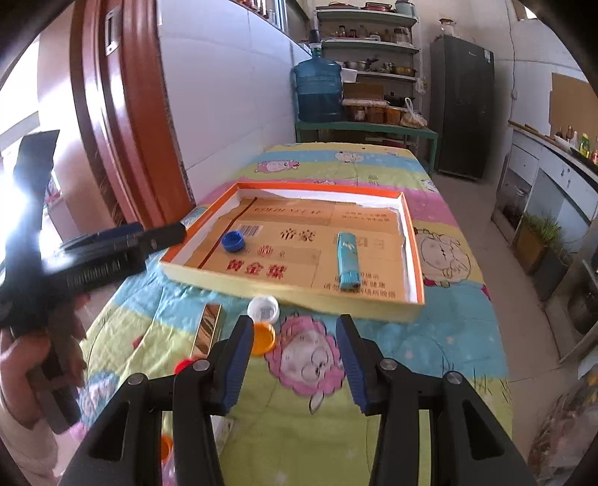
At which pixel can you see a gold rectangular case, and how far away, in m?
(209, 329), 0.200 m

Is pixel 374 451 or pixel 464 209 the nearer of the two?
pixel 374 451

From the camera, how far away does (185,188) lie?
0.407m

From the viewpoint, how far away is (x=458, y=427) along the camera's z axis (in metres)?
0.041

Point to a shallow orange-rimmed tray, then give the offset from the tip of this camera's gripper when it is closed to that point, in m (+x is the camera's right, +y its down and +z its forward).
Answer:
(320, 189), offset (0.039, -0.158, 0.246)

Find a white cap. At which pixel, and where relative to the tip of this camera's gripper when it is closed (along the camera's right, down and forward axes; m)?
(263,308), offset (-0.035, 0.011, 0.096)

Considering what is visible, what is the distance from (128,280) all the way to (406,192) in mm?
524

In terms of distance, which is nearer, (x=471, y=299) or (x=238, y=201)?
(x=471, y=299)

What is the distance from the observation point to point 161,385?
6.4 cm

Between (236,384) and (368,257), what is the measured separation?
0.228m

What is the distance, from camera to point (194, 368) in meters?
0.072

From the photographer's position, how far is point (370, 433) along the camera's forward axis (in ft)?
0.433

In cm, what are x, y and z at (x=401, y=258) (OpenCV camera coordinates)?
(13.1, -0.3, 26.6)

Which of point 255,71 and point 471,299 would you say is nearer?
point 471,299

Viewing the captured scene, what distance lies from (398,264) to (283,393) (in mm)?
194

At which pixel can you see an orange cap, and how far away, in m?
(263, 338), 0.200 m

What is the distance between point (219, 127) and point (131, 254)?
505 mm

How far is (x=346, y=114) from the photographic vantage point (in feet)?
3.628

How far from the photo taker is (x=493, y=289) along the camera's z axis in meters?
0.801

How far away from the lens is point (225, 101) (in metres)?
0.469

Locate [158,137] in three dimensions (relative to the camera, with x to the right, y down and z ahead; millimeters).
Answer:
(-244, -218, 306)

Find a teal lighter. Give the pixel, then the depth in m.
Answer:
[347,258], 0.258 m

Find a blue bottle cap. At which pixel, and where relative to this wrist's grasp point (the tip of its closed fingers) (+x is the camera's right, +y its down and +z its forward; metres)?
(233, 240), offset (-0.090, -0.065, 0.182)
